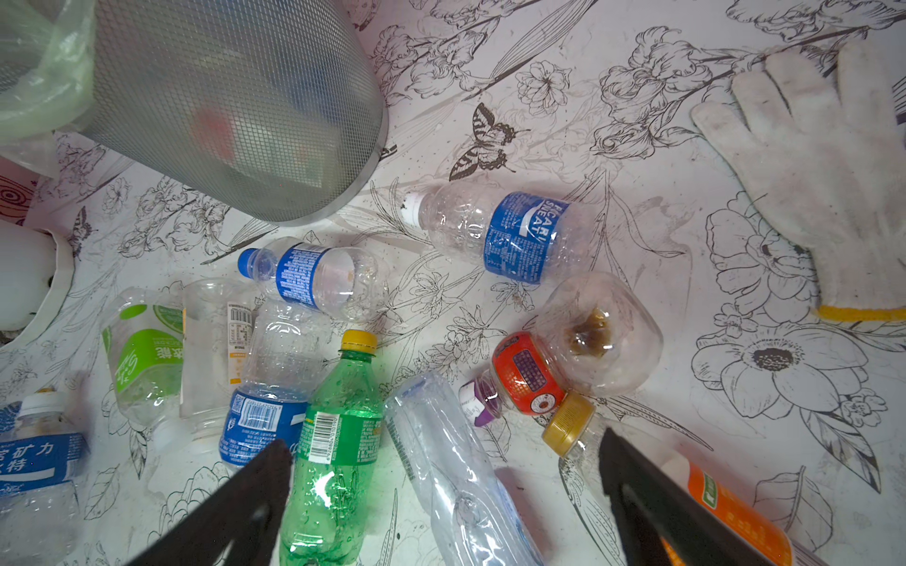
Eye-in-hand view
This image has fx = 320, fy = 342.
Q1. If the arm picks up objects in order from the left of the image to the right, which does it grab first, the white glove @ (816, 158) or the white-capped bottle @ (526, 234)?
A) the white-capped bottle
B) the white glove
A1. A)

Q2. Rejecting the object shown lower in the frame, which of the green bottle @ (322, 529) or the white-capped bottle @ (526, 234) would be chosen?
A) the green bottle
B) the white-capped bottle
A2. B)

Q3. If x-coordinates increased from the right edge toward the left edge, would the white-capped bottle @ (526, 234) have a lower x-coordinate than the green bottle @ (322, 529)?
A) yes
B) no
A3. A)

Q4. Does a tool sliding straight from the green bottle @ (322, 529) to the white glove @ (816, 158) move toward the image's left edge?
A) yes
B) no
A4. B)

